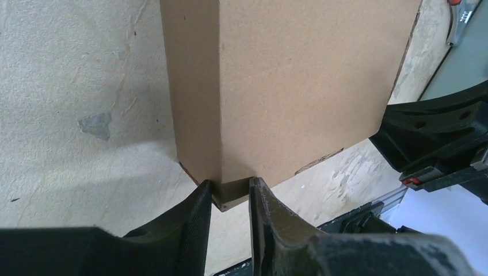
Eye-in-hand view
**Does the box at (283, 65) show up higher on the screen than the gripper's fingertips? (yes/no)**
Yes.

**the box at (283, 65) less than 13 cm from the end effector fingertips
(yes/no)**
Yes.

